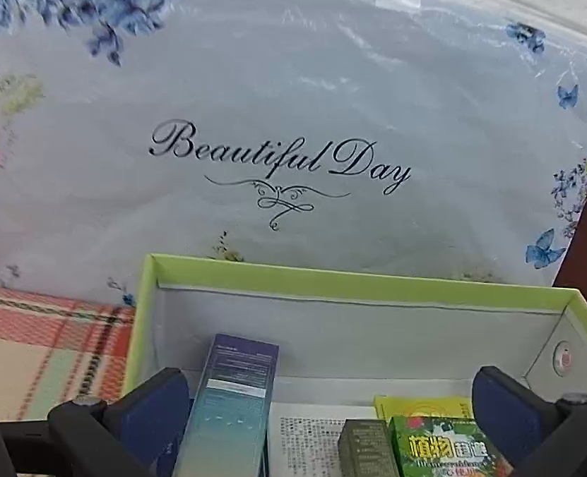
(1) Which is nearer to us in this shot, the surface at (70, 429) or the surface at (241, 384)?
Solution: surface at (70, 429)
(2) what is distance of the surface at (576, 353) to the camera
Use cm.
Solution: 30.8
(3) Please tell me whether the surface at (433, 52) or the surface at (150, 370) is farther from the camera.
Solution: surface at (433, 52)
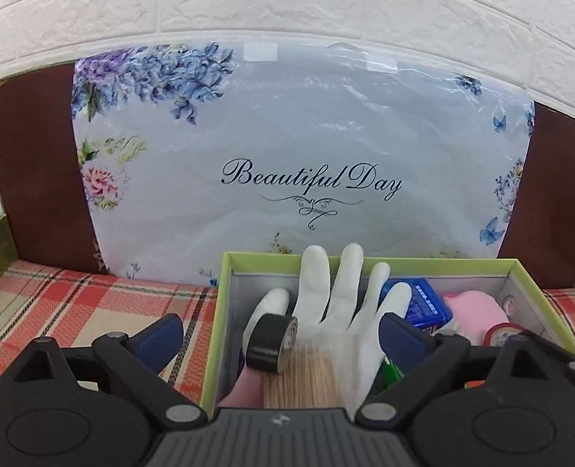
(4) Which is nearer to us in this shot, the surface at (378, 294) or the surface at (270, 173)?
Solution: surface at (378, 294)
(5) what is distance of the surface at (222, 307) to the camera
Use cm.
Solution: 21.1
(6) Please tell me whether the surface at (32, 35) or the surface at (225, 417) is farther from the camera.
Solution: surface at (32, 35)
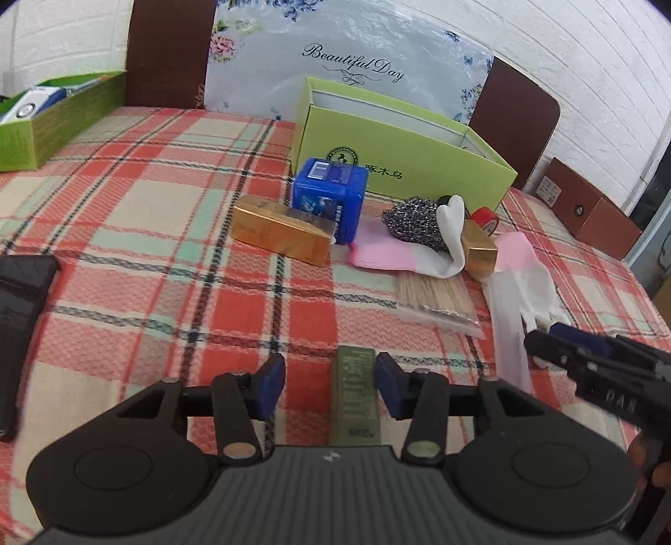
(7) Which is nearer to us in this shot, the surface at (437, 298) or the surface at (227, 117)?
Solution: surface at (437, 298)
(8) what is distance of the surface at (570, 230) to the camera
Use cm.
Solution: 50.8
(9) Please tell me whether the surface at (418, 240) or the surface at (161, 256) is farther from the camera.
Solution: surface at (418, 240)
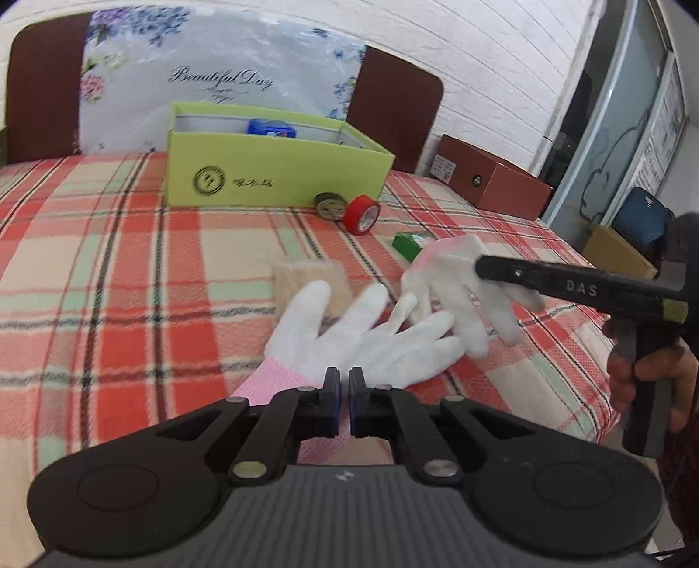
(10) Which is nearer to us in this shot, the surface at (582, 294) or the surface at (306, 323)?
Solution: surface at (582, 294)
(11) what is distance of the surface at (213, 144) to the camera
Use cm.
Solution: 28.2
(12) Please tell me whether the surface at (308, 306) or the surface at (265, 174) is farther from the camera.
Solution: surface at (265, 174)
